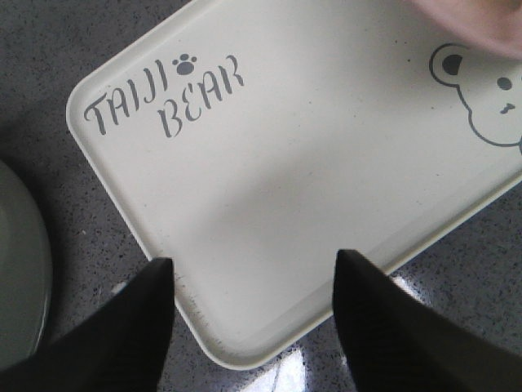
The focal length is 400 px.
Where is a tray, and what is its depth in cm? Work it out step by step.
Position in the image: (263, 136)
Endpoints: (140, 244), (439, 31)
Size in the image = sqrt((439 - 140)**2 + (244 - 31)**2) = 367 px
Physical size ~ 27.7 cm
Distance = focal length * physical size / size in the image = 400 * 27.7 / 367 = 30.2 cm
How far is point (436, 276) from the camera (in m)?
0.281
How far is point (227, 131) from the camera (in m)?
0.320
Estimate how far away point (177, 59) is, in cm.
34.1
